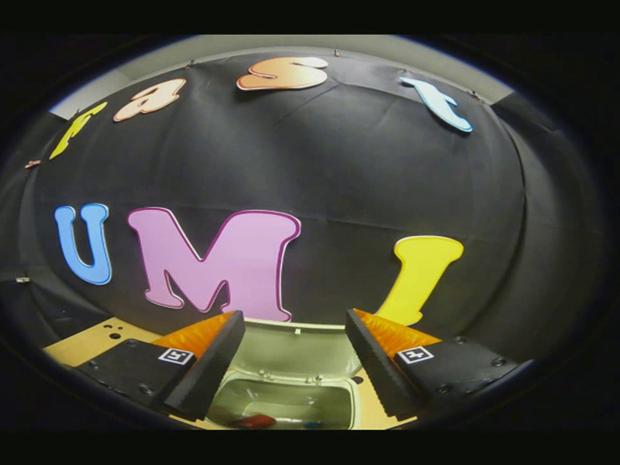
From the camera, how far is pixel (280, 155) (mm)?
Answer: roughly 323 millimetres
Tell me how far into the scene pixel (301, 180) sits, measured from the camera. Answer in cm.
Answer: roughly 33.2 centimetres
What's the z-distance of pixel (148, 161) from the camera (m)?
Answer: roughly 0.297 metres
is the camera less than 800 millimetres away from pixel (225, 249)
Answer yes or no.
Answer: yes
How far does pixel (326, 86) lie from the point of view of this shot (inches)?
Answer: roughly 11.5 inches
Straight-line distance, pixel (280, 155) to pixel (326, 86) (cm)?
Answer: roughly 19.4 centimetres
